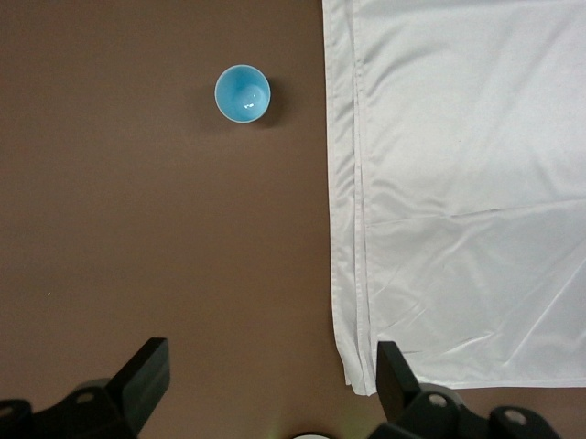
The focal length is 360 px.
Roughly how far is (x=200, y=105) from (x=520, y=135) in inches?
20.35

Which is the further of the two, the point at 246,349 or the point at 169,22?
the point at 246,349

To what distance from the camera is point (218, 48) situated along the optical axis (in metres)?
0.550

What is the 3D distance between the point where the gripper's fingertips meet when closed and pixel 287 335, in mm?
500

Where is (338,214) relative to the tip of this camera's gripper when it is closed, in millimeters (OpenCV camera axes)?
(81, -77, 433)

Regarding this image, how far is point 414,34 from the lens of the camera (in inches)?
21.20

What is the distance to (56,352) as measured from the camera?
0.659m

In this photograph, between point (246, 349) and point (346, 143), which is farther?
point (246, 349)

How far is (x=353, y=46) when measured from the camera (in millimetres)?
544

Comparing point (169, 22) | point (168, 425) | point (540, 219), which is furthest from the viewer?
point (168, 425)

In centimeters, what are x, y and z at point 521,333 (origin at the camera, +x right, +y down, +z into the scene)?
(40.6, 19.8, 63.3)

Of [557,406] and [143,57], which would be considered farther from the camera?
[557,406]

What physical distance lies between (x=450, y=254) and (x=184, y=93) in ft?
1.694

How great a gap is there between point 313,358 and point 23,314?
53.8 centimetres

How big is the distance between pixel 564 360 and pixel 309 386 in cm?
46.9

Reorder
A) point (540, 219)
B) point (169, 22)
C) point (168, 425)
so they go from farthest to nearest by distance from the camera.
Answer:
point (168, 425), point (540, 219), point (169, 22)

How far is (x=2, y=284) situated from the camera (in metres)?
0.633

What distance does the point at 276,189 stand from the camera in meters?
0.592

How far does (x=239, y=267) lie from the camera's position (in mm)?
620

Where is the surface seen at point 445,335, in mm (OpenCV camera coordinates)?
(269, 201, 635)

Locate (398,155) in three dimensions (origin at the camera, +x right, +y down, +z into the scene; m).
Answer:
(0.167, -0.110, 0.575)

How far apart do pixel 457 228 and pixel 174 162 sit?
486 mm

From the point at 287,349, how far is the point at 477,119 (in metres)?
0.509

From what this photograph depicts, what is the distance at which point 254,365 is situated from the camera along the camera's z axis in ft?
2.156

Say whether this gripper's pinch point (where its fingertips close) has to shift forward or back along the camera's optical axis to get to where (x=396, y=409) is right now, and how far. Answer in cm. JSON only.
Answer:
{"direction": "back", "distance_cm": 4.4}

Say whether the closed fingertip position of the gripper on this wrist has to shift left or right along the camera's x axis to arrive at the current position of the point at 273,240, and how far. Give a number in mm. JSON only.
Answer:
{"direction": "left", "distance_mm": 28}

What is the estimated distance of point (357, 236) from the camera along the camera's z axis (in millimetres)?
603
